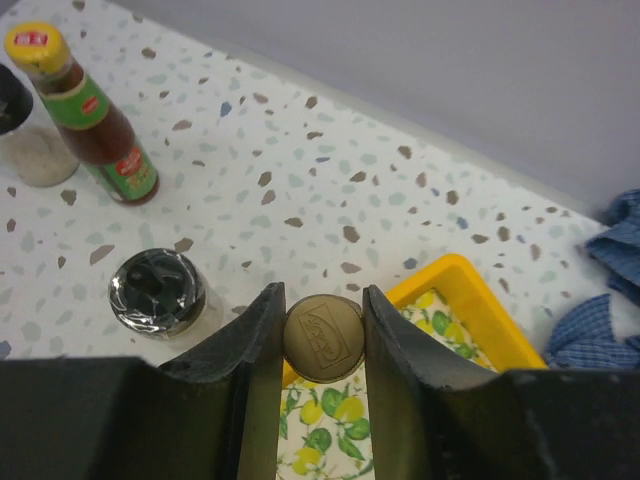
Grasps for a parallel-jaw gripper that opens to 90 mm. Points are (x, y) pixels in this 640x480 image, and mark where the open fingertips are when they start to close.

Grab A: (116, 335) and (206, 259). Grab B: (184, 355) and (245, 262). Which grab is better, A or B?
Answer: A

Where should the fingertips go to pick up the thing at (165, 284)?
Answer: [[125, 343], [202, 257]]

